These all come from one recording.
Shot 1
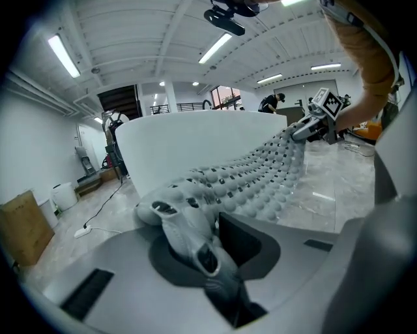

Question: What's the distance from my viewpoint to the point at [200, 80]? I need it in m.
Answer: 2.97

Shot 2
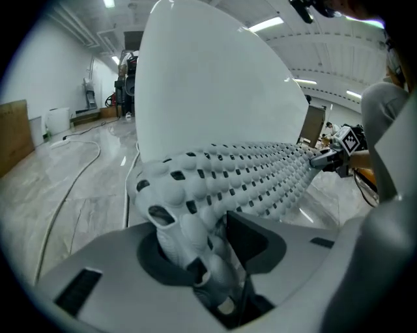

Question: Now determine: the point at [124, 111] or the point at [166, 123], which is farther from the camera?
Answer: point at [124, 111]

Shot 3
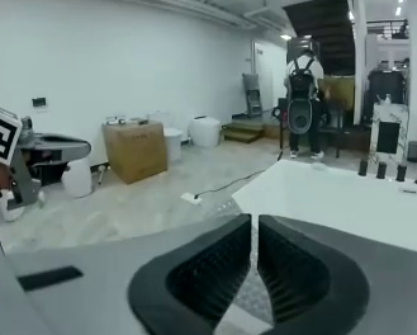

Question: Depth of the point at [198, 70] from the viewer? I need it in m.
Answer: 3.42

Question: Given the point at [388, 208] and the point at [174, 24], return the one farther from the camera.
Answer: point at [174, 24]

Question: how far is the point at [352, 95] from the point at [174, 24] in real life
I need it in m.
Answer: 3.33

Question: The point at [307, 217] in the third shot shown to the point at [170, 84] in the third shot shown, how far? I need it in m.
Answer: 3.02

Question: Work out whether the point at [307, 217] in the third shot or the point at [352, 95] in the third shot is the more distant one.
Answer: point at [352, 95] in the third shot

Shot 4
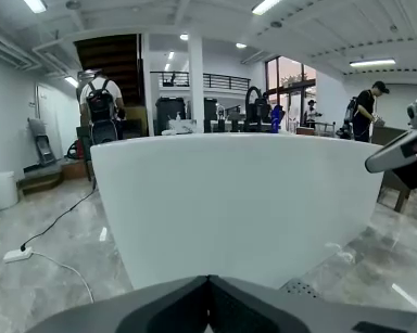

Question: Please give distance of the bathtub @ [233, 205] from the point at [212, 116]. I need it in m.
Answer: 2.91

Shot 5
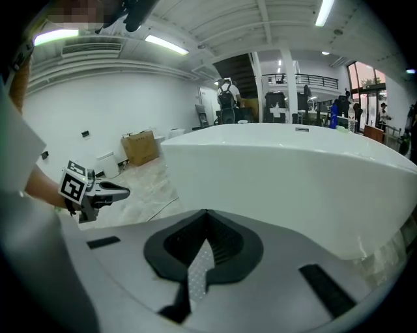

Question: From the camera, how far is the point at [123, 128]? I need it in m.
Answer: 1.85

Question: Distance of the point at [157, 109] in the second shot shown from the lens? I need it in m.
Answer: 0.24

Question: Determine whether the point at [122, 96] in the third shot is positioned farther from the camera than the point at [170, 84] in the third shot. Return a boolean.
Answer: false

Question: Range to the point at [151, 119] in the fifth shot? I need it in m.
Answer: 2.32

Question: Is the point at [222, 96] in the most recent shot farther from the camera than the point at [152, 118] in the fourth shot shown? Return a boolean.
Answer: false

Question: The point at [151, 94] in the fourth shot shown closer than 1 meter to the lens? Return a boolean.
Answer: false

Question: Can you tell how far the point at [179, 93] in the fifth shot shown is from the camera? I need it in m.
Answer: 2.74

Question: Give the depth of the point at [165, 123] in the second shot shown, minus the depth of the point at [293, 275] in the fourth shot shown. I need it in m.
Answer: -0.24

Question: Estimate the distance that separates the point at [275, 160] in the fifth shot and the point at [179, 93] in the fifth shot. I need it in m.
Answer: 3.58

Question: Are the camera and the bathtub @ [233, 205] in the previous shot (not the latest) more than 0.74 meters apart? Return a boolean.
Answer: false

